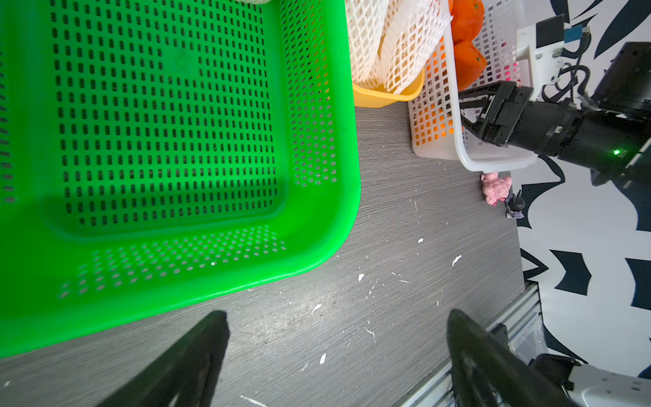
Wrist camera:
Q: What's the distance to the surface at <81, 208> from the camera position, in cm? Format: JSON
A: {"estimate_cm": 18.1}
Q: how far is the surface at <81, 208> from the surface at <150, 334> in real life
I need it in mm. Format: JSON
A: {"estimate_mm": 115}
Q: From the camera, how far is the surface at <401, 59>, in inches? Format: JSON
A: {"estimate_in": 10.8}
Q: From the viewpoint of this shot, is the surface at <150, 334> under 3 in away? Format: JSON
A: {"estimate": false}
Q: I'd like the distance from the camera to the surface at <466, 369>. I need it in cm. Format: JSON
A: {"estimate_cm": 8.2}
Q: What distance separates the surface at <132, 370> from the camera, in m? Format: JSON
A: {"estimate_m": 0.194}
